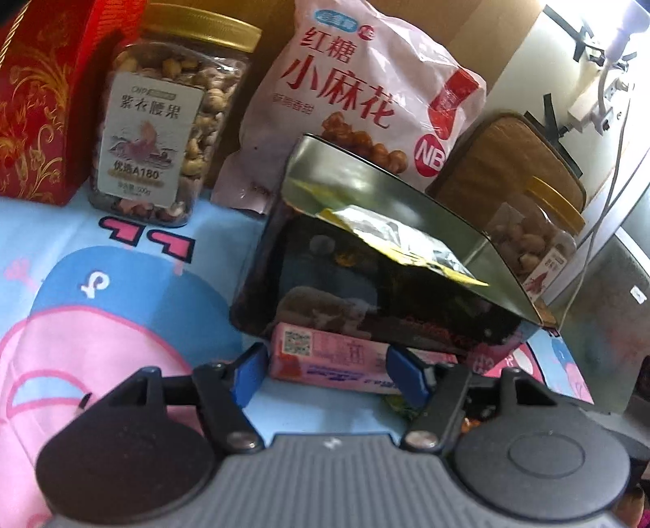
Q: camera to the open tin box at (406, 203) distance pls
A: Approx. 24.8 cm.
Q: Along the viewing direction, how far away is the yellow-edged packet at (406, 240)?
A: Approx. 14.9 cm.
Q: If you measured straight from the pink snack box at (325, 358) to the open tin box at (406, 203) with a ruler, what would you get?
A: Approx. 15.9 cm.
Q: closest to cam between the pink snack box at (325, 358) and pixel (172, 177)?
A: The pink snack box at (325, 358).
Q: Is pixel (269, 98) nearer the camera than pixel (274, 369) is? True or false?
A: False.
Q: I want to know how far pixel (554, 187) is from the camera.
A: Approx. 39.1 cm.
Q: Note to self: check how much farther pixel (571, 329) is from the camera than pixel (235, 141).
A: Approx. 24.9 cm.
Q: Q: distance between pixel (571, 329) and the yellow-edged packet at (406, 240)?
A: Approx. 60.0 cm.
